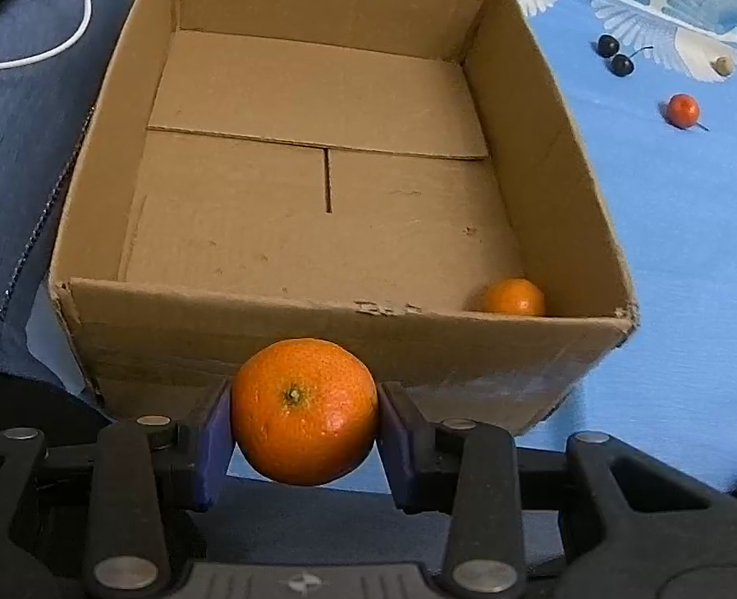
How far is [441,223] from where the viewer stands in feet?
1.42

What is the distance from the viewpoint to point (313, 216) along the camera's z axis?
0.41 meters

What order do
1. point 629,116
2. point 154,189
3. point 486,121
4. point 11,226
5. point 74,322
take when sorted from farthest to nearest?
point 629,116, point 486,121, point 154,189, point 11,226, point 74,322

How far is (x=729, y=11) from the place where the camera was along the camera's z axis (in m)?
0.73

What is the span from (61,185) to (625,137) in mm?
523

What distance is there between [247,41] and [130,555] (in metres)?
0.51

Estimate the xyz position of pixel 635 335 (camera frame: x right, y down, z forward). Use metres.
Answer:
(0.211, 0.031, 0.450)

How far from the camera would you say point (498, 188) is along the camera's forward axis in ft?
1.51

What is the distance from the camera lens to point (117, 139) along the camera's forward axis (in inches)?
13.18

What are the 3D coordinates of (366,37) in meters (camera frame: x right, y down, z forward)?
(0.001, -0.232, 0.509)

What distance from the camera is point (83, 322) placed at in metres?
0.25

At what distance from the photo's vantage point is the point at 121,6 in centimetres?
38.6

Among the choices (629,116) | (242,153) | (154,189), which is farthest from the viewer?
(629,116)

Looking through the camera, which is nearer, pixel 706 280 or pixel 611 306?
pixel 611 306

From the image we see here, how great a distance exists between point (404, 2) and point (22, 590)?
1.696 ft

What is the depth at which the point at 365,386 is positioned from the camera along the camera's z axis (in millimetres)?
141

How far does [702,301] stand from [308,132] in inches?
14.47

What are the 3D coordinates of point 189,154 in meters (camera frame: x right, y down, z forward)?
(-0.127, -0.103, 0.416)

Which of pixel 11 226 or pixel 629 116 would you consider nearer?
pixel 11 226

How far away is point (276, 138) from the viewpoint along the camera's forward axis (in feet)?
1.45

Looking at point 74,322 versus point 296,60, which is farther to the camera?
point 296,60

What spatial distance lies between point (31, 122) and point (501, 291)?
0.978ft

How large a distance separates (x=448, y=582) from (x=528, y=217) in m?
0.38
